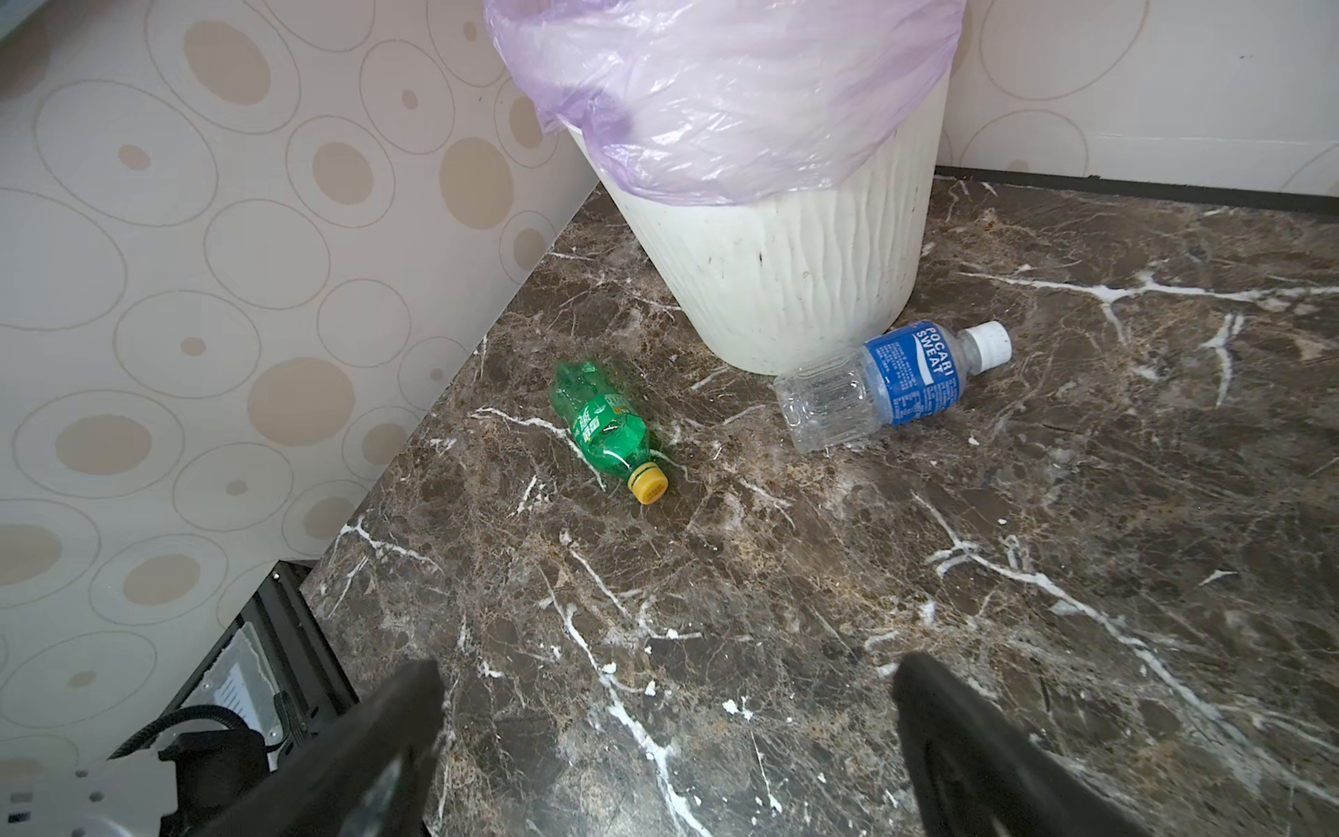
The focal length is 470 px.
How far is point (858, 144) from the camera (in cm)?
22.7
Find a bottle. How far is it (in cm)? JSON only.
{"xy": [890, 381], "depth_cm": 32.8}
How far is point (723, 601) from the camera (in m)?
0.364
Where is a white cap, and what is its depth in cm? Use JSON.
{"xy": [992, 338], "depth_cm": 32.6}
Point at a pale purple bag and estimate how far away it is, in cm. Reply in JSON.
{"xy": [722, 100], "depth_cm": 20.0}
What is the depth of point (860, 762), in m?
0.290
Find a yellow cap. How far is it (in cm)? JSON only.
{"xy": [648, 483], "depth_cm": 39.0}
